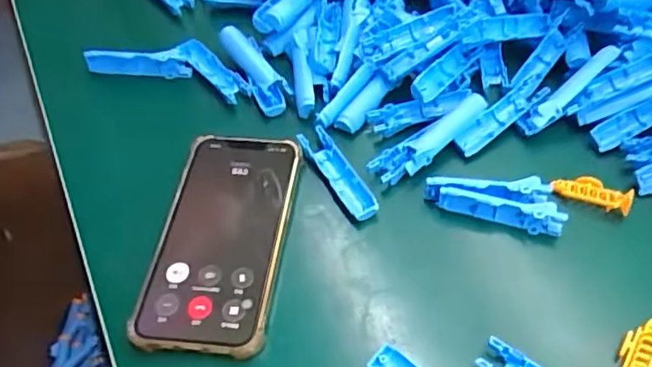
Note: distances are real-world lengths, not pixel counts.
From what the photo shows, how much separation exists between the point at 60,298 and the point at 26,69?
3.423 ft

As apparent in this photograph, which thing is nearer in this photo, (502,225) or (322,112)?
(502,225)

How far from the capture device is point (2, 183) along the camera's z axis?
0.85m

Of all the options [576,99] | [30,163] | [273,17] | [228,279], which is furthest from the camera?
[30,163]

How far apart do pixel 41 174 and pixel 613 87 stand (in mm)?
744

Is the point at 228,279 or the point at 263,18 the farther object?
the point at 263,18

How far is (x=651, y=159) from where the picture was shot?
1.186 feet

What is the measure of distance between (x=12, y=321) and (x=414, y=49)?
93.6 centimetres

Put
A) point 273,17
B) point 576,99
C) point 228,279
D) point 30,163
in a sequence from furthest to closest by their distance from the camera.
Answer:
1. point 30,163
2. point 273,17
3. point 576,99
4. point 228,279

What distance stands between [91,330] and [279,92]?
2.654ft

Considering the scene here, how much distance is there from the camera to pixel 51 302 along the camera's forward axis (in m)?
1.05

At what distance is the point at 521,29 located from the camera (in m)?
0.43

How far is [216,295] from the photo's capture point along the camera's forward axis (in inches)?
13.21

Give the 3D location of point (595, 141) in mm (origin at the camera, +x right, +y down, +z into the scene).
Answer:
(184, -29, 381)

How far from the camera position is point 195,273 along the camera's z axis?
0.34 m

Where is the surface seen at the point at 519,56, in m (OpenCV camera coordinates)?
(0.148, -0.097, 0.434)

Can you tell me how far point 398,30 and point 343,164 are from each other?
0.12 m

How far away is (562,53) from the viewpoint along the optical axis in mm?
423

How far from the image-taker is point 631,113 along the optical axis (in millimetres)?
383

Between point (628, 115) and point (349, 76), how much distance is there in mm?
199

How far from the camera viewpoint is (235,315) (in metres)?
0.32

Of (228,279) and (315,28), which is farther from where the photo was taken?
(315,28)

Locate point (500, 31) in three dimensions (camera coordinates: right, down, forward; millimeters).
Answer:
(131, -114, 429)
